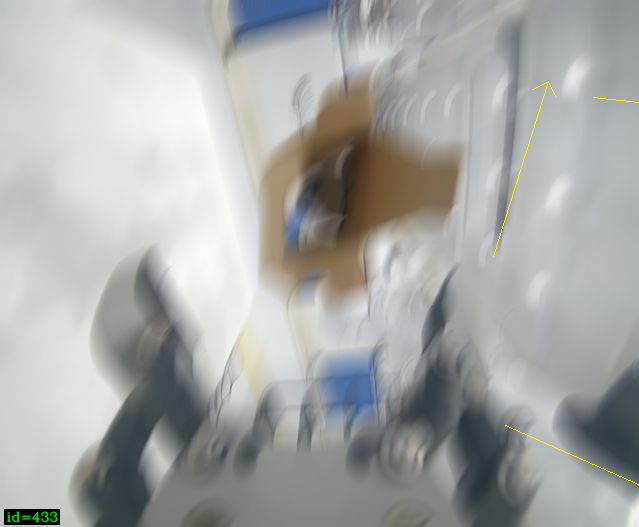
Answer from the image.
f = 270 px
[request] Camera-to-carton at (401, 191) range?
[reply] 168 millimeters
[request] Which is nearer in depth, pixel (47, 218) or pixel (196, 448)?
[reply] pixel (196, 448)
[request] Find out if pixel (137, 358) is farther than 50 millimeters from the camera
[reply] yes
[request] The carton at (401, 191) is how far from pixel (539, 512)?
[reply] 405 millimeters
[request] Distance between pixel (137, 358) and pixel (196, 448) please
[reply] 32 millimeters
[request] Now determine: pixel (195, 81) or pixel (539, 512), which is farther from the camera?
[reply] pixel (195, 81)
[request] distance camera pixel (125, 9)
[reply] 1135 millimeters
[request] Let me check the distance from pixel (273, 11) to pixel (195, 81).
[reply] 2680 millimeters
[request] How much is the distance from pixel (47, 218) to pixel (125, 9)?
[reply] 1653 millimeters
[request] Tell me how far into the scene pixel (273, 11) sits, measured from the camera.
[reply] 2346 millimeters
